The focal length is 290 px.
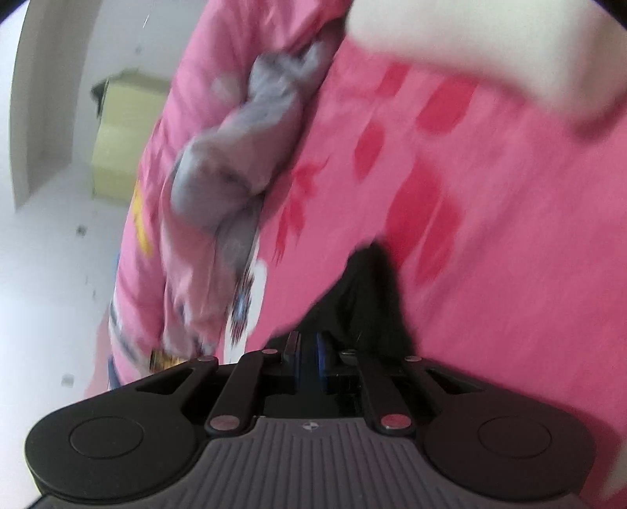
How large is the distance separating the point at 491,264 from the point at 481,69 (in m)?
0.077

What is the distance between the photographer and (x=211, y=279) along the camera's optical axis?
470 mm

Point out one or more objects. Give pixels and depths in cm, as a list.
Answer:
- black garment (365,289): 13.5 cm

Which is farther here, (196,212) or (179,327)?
(179,327)

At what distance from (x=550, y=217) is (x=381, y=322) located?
0.262 ft

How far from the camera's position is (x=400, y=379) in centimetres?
7.8

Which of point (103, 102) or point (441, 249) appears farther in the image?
point (103, 102)

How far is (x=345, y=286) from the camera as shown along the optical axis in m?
0.146

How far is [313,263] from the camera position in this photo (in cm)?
23.7

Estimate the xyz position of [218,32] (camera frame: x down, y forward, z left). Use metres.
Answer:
(-0.350, 0.313, 0.137)

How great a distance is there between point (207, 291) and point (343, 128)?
350mm

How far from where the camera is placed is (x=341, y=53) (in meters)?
0.310

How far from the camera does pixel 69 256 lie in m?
1.541

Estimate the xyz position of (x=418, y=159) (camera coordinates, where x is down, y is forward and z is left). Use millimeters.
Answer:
(-59, 143, -59)

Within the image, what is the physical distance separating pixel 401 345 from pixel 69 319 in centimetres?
194.0

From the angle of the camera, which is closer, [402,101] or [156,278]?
[402,101]

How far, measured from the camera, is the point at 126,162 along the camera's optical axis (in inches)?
71.00

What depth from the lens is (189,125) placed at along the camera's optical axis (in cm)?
39.1
